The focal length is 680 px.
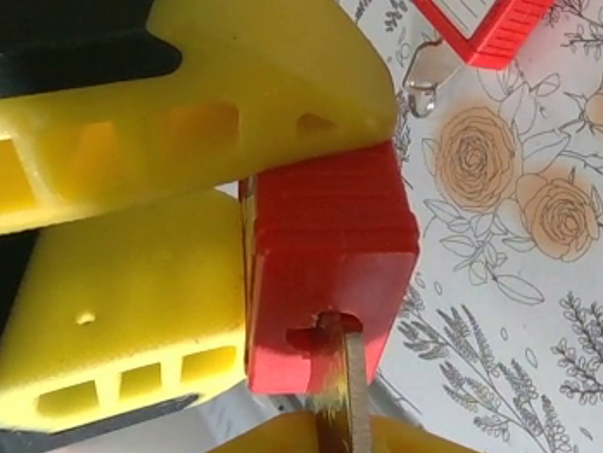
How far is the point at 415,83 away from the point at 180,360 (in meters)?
0.180

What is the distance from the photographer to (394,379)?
294 mm

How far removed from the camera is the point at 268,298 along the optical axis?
8.7 cm

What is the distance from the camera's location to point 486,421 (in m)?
0.252

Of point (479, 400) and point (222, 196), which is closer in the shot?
point (222, 196)

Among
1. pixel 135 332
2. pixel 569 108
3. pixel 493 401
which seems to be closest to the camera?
pixel 135 332

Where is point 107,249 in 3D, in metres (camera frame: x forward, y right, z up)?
(0.121, -0.034, -0.004)

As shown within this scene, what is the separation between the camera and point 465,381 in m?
0.259

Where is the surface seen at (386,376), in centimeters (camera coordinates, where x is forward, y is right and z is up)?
(29.8, 3.7, -6.5)

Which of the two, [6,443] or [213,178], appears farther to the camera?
[6,443]

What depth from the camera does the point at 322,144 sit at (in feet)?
0.284

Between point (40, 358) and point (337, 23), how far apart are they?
6.9 centimetres

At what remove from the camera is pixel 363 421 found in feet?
0.253

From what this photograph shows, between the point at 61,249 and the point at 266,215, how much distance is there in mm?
54

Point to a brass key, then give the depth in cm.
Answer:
(349, 422), 7.7 cm

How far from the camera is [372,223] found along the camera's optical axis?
0.082 metres

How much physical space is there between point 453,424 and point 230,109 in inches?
8.56

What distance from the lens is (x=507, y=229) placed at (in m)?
0.237
